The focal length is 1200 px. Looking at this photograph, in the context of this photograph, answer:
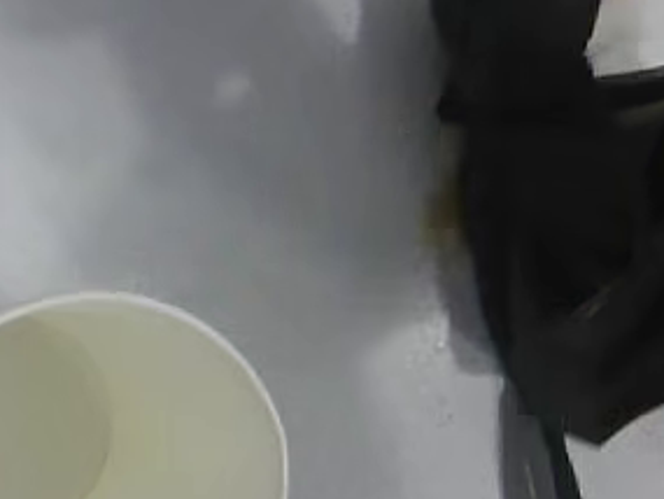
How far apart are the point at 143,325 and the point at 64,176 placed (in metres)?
0.07

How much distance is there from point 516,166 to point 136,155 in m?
0.09

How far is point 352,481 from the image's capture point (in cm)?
30.8

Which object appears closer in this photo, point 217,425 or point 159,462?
point 217,425

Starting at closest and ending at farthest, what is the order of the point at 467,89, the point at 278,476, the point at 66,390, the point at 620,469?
the point at 278,476, the point at 66,390, the point at 467,89, the point at 620,469

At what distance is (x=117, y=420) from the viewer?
278mm

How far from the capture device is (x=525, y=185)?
293 mm

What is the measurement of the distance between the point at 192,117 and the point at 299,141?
2.9cm

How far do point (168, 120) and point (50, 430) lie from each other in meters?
0.08

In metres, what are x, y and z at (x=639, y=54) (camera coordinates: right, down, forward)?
(0.086, -0.054, 0.346)

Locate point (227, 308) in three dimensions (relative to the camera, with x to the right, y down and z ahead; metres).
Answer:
(-0.026, 0.014, 0.291)

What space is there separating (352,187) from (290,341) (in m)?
0.04

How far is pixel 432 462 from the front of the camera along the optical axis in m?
0.32

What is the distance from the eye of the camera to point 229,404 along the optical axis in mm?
225

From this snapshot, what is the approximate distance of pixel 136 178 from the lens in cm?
28.0

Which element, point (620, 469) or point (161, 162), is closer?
point (161, 162)

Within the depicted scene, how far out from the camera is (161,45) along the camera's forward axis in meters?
0.28

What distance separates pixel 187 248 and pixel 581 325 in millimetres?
93

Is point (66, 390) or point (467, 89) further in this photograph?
point (467, 89)

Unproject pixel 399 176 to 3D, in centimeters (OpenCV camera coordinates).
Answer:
(1.7, -1.9, 31.3)

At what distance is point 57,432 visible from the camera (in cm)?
27.1

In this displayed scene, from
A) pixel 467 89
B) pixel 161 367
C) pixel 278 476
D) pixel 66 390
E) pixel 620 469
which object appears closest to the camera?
pixel 278 476

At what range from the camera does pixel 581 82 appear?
291mm
